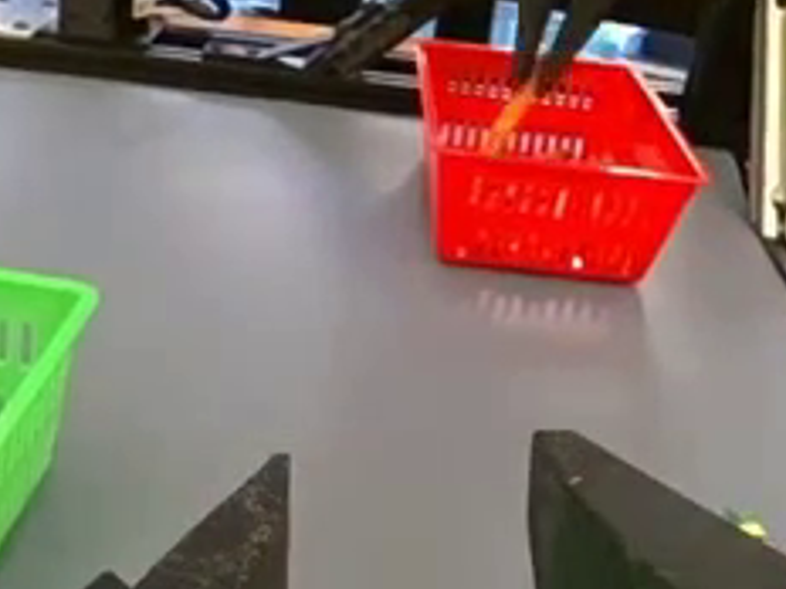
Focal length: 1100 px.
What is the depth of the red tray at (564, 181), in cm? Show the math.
True span ≈ 11.1 cm
Edges: (424, 149), (704, 180)
Span in the image = √((704 − 424)² + (180 − 149)²) = 282 px
Depth = focal length × true span / span in the image = 1100 × 11.1 / 282 = 43.3 cm
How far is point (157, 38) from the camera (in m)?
0.661
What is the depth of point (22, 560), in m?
0.293
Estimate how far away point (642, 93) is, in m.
0.527
